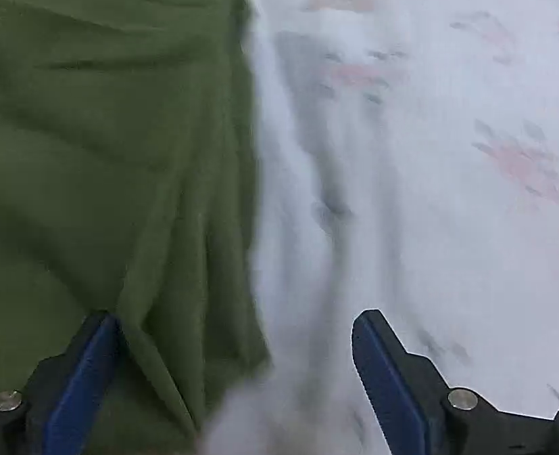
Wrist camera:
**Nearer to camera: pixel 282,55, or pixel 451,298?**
Pixel 451,298.

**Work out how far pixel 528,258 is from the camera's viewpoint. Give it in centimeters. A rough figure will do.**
About 12 centimetres.

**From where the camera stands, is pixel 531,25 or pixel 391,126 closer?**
Pixel 391,126.

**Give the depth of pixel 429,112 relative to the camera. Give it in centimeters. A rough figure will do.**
About 15 centimetres.

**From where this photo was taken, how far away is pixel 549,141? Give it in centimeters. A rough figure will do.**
About 15 centimetres.

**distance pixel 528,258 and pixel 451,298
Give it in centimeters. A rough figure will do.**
About 4 centimetres.

